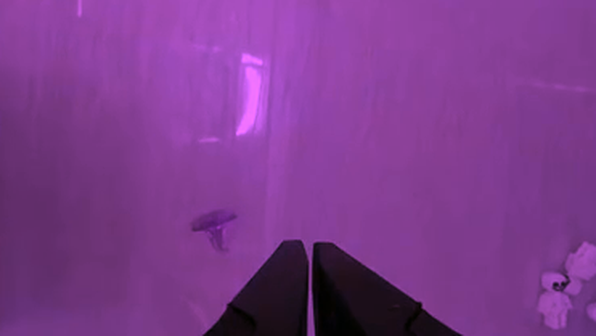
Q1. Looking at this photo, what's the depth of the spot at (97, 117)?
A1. approx. 0.260 m

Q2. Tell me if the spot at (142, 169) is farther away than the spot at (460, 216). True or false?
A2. false

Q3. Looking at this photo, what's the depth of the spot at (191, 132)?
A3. approx. 0.274 m

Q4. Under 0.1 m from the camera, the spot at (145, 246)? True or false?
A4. false

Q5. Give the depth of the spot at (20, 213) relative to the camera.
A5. approx. 0.251 m

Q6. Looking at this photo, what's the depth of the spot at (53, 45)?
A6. approx. 0.252 m

